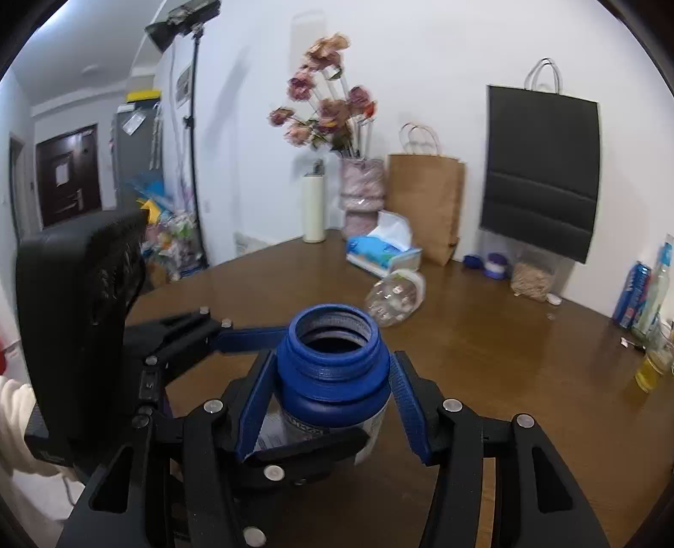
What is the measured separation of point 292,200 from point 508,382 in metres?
0.964

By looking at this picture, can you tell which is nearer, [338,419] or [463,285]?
[338,419]

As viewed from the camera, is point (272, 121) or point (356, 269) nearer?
point (356, 269)

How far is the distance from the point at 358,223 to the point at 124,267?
65.9cm

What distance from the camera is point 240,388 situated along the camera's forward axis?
3.31 inches

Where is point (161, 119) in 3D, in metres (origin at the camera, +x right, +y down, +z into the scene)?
(-1.722, -1.568, 1.822)

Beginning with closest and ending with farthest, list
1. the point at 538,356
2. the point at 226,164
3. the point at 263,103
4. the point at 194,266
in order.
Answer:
the point at 538,356 → the point at 263,103 → the point at 226,164 → the point at 194,266

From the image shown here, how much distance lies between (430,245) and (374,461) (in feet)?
1.731

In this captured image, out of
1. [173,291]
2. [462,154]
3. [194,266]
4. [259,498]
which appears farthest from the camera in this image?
[194,266]

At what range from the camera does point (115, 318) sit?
0.081m

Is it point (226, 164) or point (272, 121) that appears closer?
point (272, 121)

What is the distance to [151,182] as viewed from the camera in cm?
198.0

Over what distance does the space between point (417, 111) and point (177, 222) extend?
1.632m

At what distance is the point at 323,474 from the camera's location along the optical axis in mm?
80

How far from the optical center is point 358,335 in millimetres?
124

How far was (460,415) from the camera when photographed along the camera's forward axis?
0.064 metres

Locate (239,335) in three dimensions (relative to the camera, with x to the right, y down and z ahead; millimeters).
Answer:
(-64, 40, 161)

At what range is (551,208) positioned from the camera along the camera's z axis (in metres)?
0.357

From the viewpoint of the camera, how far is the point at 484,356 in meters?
0.313

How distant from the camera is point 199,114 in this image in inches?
52.25

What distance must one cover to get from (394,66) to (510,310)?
2.266ft

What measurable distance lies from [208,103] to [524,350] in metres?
1.824

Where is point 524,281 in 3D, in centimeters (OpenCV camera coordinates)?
(40.7, 1.1, 46.3)
